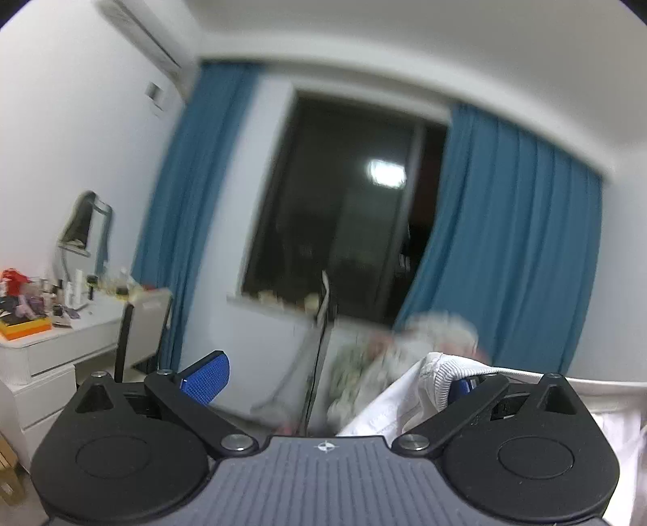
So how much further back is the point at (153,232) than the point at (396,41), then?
36 cm
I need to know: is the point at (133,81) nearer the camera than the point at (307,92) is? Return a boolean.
True
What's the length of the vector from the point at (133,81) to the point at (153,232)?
97 cm
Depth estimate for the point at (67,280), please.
105 cm
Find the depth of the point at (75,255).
114 cm
